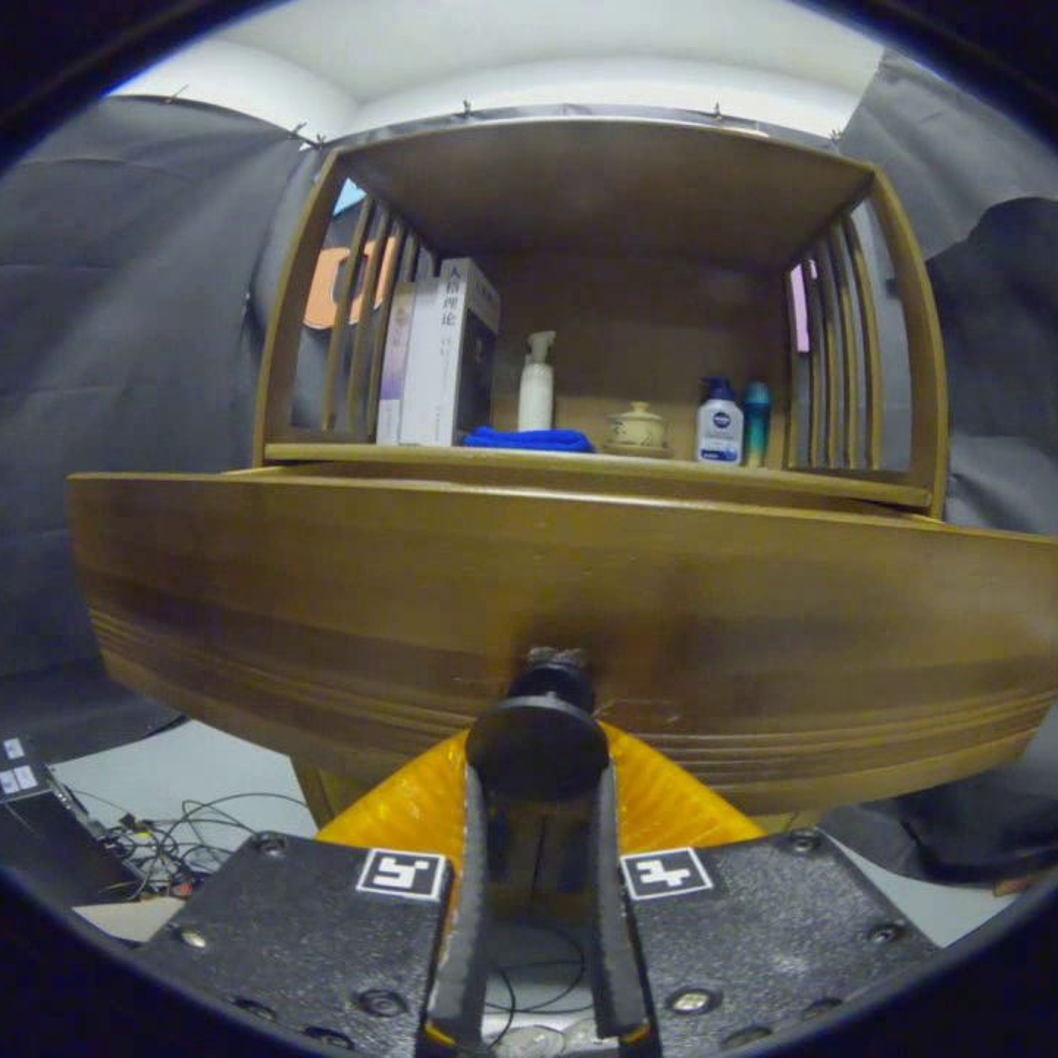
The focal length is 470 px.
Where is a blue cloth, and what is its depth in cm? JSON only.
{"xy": [537, 438], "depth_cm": 51.0}
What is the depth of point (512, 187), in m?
0.41
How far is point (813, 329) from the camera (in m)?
0.46
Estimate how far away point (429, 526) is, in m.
0.14
